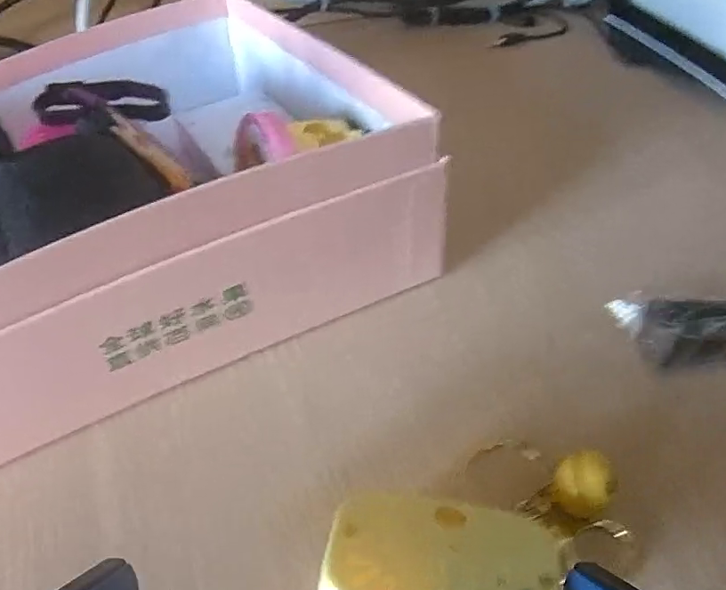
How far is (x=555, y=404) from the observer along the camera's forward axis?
200mm

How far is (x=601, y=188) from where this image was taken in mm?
292

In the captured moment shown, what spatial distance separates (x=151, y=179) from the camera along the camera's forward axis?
193 millimetres

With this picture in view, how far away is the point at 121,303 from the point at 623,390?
0.510ft

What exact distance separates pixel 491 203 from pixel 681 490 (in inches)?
5.74

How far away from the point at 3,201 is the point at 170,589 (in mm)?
116

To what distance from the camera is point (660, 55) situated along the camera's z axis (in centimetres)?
38.9

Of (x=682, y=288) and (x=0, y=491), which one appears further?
(x=682, y=288)

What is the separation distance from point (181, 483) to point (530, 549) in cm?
10.1

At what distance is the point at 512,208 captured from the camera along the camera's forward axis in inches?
10.91

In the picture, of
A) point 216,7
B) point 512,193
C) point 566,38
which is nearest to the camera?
point 512,193

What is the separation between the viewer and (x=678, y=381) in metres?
0.207

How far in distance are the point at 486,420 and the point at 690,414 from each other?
0.070 meters

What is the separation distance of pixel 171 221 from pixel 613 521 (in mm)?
145

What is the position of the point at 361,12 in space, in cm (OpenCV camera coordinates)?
(0.0, -19.3, 42.6)

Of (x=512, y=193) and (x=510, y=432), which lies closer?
(x=510, y=432)

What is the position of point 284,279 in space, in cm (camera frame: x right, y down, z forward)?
(-2.4, -0.5, 20.2)

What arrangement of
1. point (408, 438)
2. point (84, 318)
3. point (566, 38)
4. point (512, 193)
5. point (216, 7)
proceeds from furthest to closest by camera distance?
point (566, 38)
point (216, 7)
point (512, 193)
point (408, 438)
point (84, 318)

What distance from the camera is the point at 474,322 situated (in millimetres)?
226

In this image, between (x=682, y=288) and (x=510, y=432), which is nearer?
(x=510, y=432)

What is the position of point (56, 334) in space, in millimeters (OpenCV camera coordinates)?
(-83, 8, 168)

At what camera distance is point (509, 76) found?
0.381 meters

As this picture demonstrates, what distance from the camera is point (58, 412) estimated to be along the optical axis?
18.5 centimetres
